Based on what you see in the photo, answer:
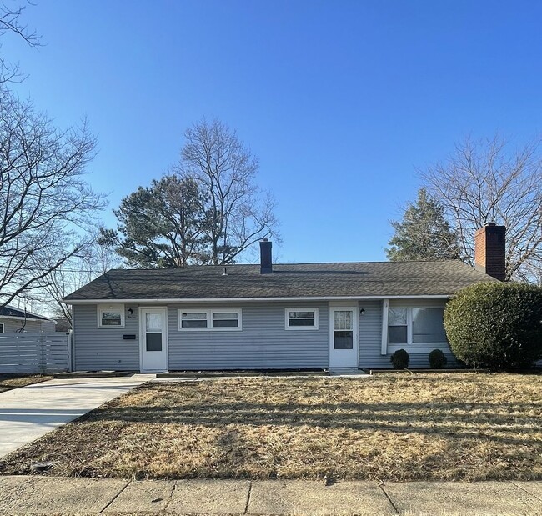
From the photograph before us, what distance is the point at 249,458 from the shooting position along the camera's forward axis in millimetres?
5008

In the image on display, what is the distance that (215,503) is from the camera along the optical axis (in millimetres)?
3900

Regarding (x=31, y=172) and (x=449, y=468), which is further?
(x=31, y=172)

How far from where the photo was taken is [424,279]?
14.5 metres

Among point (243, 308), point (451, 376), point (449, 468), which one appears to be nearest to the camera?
point (449, 468)

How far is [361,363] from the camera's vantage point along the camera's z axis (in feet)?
44.3

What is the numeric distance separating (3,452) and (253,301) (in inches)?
335

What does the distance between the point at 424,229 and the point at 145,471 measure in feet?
91.0

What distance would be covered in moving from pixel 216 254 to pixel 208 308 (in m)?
18.0

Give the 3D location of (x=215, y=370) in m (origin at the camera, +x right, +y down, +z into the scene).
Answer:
(-1.70, 3.45, 13.41)

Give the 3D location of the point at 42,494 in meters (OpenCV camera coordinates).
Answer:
(-2.16, 2.23, 4.13)

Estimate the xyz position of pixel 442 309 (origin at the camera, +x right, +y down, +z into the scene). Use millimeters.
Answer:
(5322, 1606, 13602)

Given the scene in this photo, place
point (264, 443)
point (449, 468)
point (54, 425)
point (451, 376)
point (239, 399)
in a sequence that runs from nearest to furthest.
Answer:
1. point (449, 468)
2. point (264, 443)
3. point (54, 425)
4. point (239, 399)
5. point (451, 376)

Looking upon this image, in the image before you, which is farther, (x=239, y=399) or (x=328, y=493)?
(x=239, y=399)

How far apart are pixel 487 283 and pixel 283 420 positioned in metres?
8.66

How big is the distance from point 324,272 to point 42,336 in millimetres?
9664

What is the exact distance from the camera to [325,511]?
370cm

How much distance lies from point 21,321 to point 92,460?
2528 centimetres

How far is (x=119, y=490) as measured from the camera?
421cm

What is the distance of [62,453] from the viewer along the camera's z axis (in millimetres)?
5320

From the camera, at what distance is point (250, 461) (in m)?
4.89

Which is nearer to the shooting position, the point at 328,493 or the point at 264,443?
the point at 328,493

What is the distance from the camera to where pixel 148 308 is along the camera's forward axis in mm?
13828
